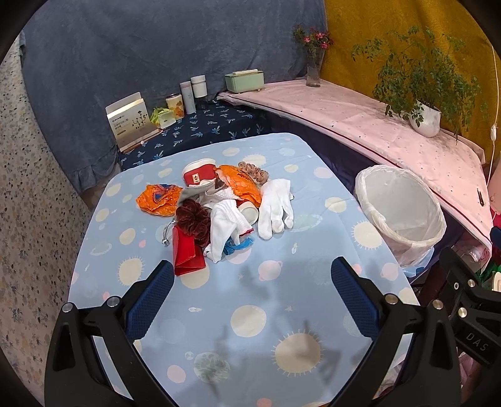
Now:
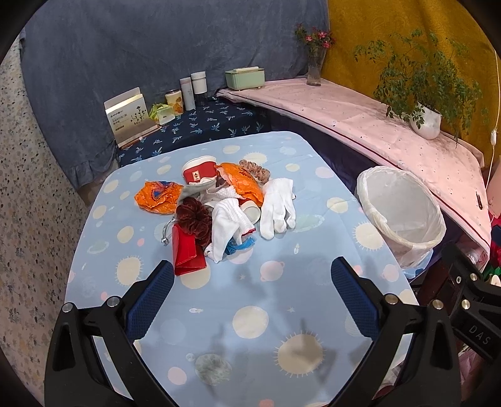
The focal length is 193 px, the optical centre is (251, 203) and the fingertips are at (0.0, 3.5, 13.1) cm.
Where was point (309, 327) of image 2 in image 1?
[311, 327]
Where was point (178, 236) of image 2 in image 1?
[178, 237]
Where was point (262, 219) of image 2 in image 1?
[260, 219]
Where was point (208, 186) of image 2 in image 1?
[207, 188]
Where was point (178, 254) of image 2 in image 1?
[177, 255]
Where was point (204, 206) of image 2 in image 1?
[203, 207]
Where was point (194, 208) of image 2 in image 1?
[193, 209]
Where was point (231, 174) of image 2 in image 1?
[229, 176]
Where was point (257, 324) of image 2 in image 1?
[255, 323]
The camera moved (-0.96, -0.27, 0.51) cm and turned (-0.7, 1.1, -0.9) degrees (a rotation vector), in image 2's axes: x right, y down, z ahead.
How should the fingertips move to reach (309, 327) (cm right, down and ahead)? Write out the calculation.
Same point in image 1: (311, 327)
Lens distortion: too large to triangulate
Depth ~ 21.5 cm
Right of the camera ~ 7.9 cm
Down from the camera ~ 17.0 cm
From the fingertips = (right, down, depth) - fingertips = (7.9, 17.0, 21.5) - (0.0, 3.5, 13.1) = (7.9, 13.5, 8.4) cm
Between the fingers? no
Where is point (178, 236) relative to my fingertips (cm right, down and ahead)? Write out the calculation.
Same point in image 1: (178, 237)
Lens distortion: small
Without the rotation = (178, 237) rotated by (0.7, -1.1, 0.9) degrees = (173, 234)
Disparity in x = 173 - 178 = -5 px, too small to triangulate
Depth ~ 29.2 cm
Right of the camera ~ -11.6 cm
Down from the camera ~ 5.4 cm
From the fingertips = (right, down, depth) - fingertips = (-11.6, 5.4, 29.2) - (0.0, 3.5, 13.1) = (-11.6, 1.9, 16.1) cm
Between the fingers? no
